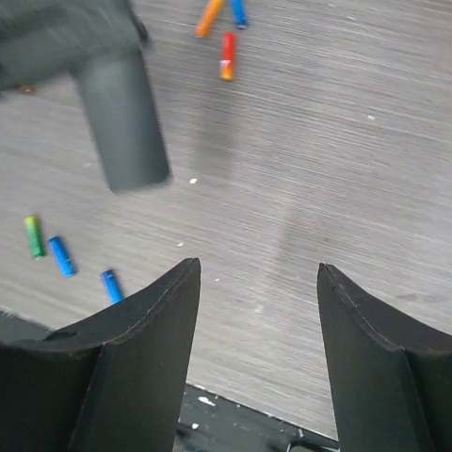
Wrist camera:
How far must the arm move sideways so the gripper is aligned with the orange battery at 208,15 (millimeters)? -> left by 49 mm
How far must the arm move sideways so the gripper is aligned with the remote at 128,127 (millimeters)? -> left by 72 mm
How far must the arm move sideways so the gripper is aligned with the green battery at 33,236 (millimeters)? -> left by 231 mm
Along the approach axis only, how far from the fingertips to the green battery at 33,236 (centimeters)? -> 14 cm
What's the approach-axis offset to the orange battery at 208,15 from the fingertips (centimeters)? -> 28 cm
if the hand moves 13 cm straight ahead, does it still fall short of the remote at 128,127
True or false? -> false
